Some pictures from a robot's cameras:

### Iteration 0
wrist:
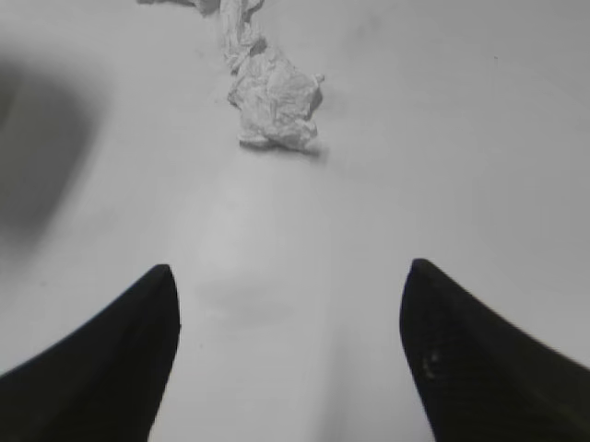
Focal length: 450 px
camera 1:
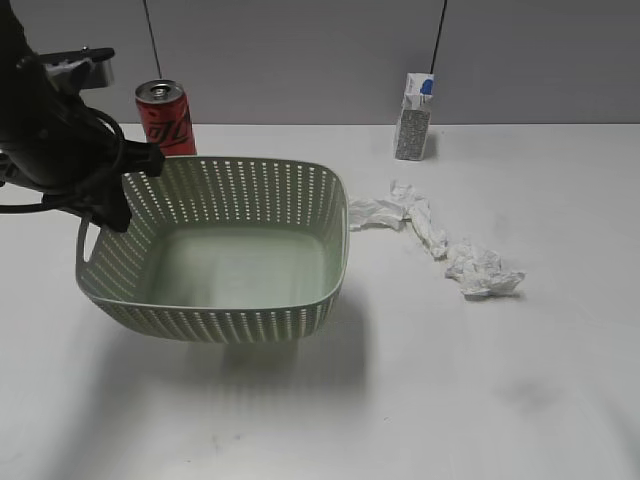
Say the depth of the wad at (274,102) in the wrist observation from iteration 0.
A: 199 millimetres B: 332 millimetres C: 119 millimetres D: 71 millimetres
B
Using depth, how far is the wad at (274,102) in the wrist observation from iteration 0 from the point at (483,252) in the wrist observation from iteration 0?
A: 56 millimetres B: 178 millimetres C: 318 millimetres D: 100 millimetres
B

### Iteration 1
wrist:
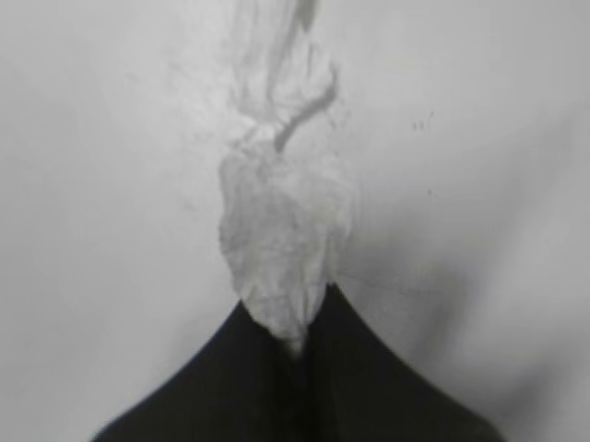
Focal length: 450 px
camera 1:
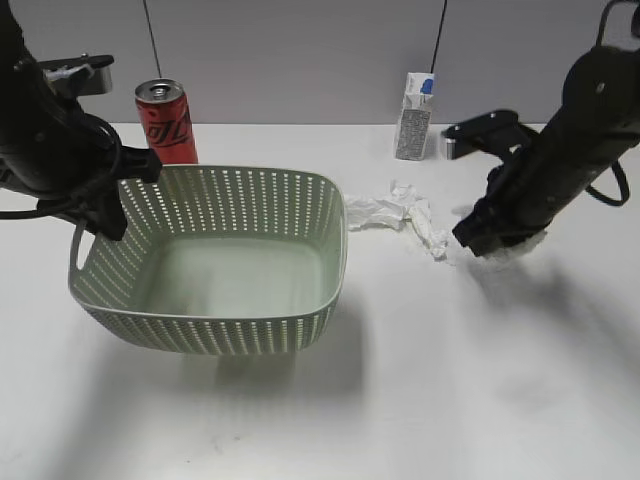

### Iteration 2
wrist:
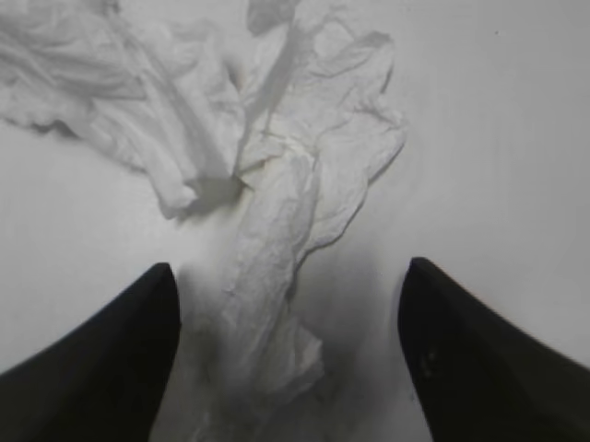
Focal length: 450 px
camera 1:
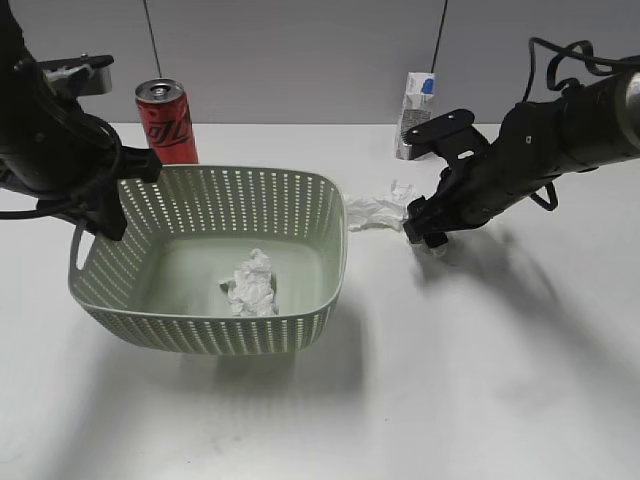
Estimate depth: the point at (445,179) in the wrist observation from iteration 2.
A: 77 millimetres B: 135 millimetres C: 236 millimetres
B
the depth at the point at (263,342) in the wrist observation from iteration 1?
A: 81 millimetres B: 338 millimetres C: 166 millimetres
A
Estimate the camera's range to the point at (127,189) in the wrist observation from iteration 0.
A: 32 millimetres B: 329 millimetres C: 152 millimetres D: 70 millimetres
B
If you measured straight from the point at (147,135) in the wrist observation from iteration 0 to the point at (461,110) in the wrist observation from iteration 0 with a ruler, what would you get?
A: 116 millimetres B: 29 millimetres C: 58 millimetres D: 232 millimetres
D
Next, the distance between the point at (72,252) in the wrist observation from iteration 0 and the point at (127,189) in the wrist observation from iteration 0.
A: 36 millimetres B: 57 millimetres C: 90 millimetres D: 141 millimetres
B
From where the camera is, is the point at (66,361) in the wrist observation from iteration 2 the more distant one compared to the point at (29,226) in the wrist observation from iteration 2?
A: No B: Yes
A
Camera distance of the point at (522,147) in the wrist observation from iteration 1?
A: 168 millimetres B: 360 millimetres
A
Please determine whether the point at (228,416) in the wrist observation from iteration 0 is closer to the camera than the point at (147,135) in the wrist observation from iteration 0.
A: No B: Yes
B
